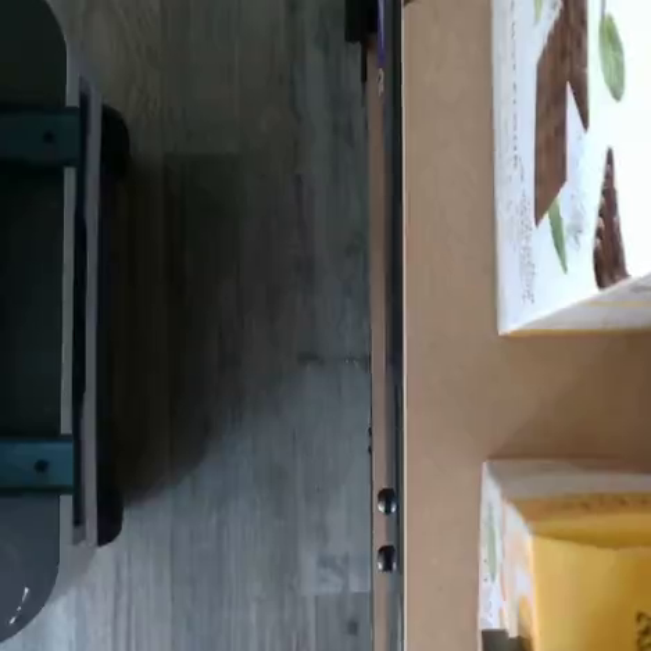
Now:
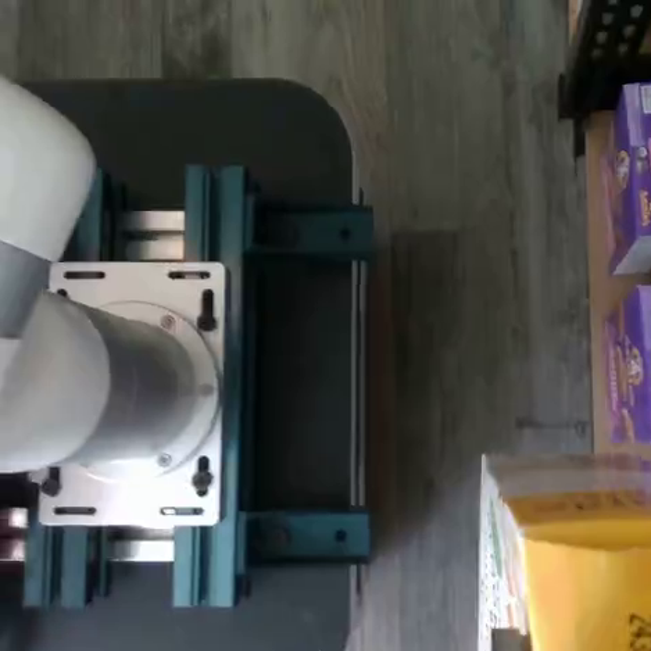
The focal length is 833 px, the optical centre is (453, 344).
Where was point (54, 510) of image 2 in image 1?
out of view
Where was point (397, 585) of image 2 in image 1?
[168, 526]
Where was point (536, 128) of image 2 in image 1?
[322, 50]
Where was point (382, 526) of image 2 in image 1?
[149, 466]
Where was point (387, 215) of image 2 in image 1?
[160, 136]
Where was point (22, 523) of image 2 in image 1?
out of view
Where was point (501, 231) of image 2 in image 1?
[285, 157]
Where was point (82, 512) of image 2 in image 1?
out of view
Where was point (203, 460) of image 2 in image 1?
out of view
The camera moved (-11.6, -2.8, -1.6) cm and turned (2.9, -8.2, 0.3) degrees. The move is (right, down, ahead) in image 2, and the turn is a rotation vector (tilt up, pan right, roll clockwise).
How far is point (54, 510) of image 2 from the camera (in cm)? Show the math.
Same point in image 1: out of view, so can't triangulate
Depth ≈ 59.9 cm
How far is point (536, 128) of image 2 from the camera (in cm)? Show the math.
Same point in image 1: (322, 50)
Lens distortion: small
Without the rotation = (322, 50) rotated by (-2.9, 8.2, -0.3) degrees = (442, 100)
Shift in x = 442 - 536 = -94 px
Pixels from centre = 442 - 453 = -11 px
Depth = (focal length · move right - pixels from centre · move ahead) / shift = (833 · (-11.6) - (-11) · (-1.6)) / (-94) = (-9662.8 - 17.6) / (-94) = -9680.4 / (-94) = 103.0 cm
